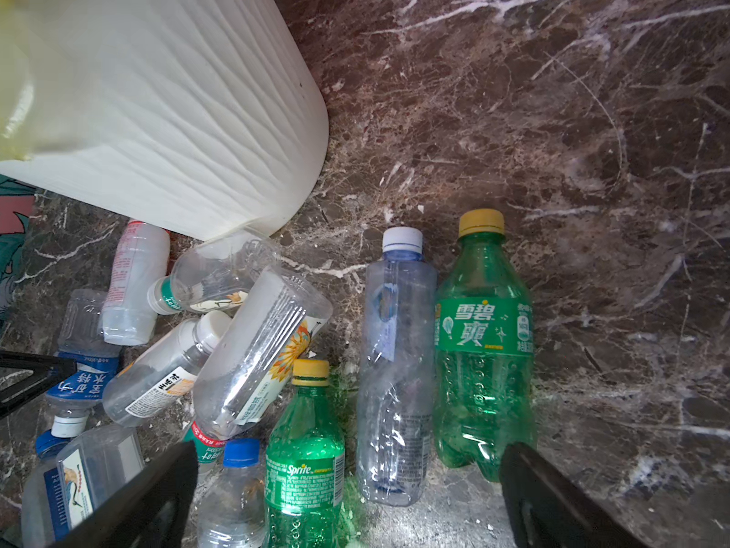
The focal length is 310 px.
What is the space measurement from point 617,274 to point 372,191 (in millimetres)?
204

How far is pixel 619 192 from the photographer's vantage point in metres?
0.239

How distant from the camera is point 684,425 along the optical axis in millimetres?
200

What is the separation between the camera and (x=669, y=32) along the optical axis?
25.2 centimetres

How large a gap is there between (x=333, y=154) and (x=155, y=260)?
24.1 centimetres

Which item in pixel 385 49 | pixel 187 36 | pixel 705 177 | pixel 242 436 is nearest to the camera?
pixel 187 36

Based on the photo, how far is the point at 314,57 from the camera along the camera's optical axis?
37.5 centimetres

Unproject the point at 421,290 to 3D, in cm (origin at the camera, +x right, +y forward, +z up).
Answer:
(4.0, 22.8, -1.2)

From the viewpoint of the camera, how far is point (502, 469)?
0.096 metres

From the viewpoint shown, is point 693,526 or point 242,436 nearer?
point 693,526

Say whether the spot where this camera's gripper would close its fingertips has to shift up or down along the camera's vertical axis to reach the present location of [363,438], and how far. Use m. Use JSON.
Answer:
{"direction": "down", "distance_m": 0.055}

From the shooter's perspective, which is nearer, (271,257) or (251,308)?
(251,308)

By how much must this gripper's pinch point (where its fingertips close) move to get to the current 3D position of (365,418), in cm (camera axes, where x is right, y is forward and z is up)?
(0.5, 12.1, -4.2)

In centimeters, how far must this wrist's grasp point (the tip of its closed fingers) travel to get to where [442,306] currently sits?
13.5

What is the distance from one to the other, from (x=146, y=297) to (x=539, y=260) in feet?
1.294

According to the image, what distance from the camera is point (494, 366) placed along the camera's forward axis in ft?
0.616

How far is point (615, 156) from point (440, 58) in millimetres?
177

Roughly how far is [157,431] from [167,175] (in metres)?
0.287

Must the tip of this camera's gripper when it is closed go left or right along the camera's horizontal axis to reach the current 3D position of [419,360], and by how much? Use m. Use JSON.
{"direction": "right", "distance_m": 0.042}

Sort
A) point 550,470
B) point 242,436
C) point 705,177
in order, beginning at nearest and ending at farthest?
point 550,470
point 705,177
point 242,436

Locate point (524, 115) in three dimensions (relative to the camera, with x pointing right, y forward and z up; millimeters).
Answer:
(135, 275, 126)

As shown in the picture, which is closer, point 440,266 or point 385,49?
point 440,266

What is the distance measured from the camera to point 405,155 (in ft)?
1.002

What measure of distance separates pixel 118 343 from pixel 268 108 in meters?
0.289

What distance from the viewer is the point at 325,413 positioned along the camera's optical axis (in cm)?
24.2

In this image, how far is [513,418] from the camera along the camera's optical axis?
18.6 centimetres

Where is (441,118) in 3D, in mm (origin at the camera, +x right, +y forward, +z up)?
(71, 301, 137)
